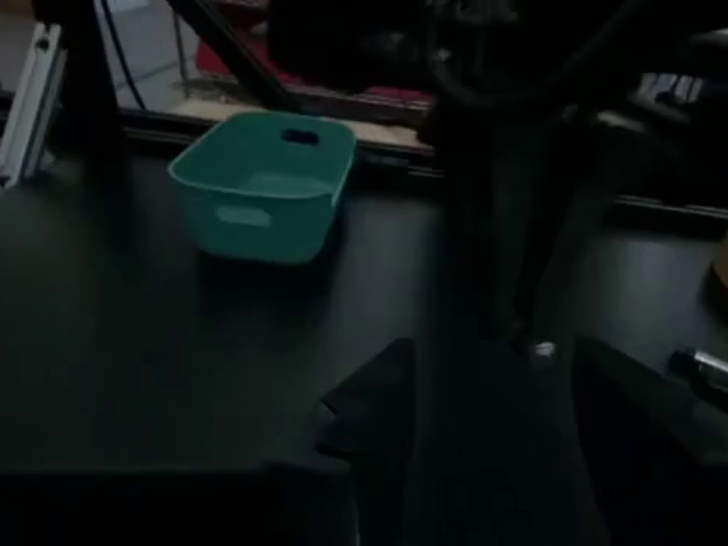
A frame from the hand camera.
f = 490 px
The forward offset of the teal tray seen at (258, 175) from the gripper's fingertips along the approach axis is 0.338 m.
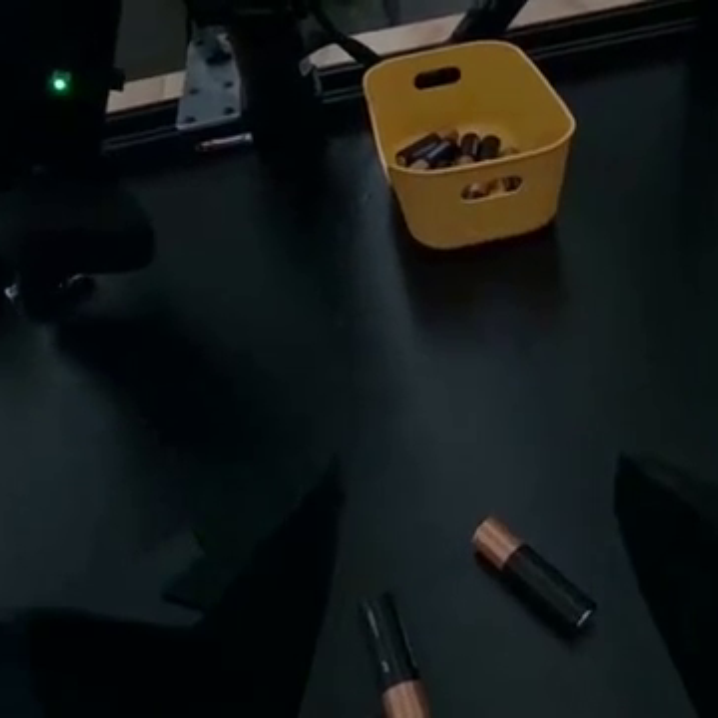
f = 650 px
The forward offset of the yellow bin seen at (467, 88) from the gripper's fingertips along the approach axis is 0.384 m.
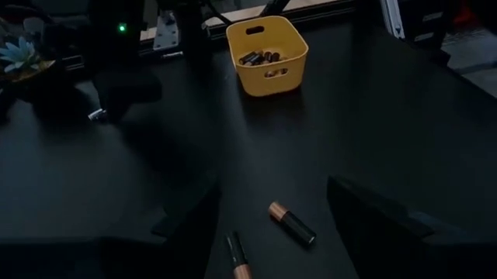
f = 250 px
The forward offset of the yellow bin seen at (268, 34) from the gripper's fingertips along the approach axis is 0.384 m.
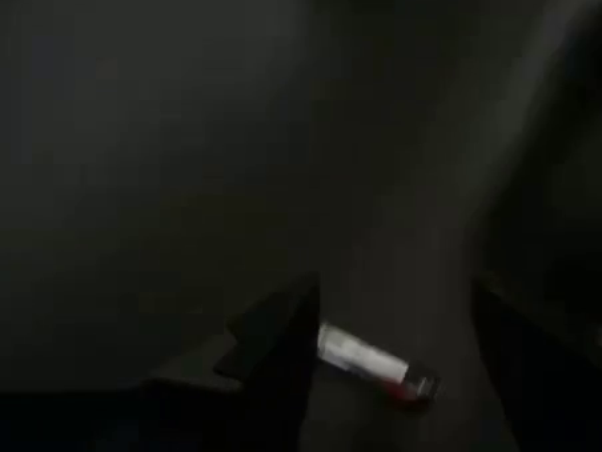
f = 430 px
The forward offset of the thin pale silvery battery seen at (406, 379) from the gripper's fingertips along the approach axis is 0.028 m.
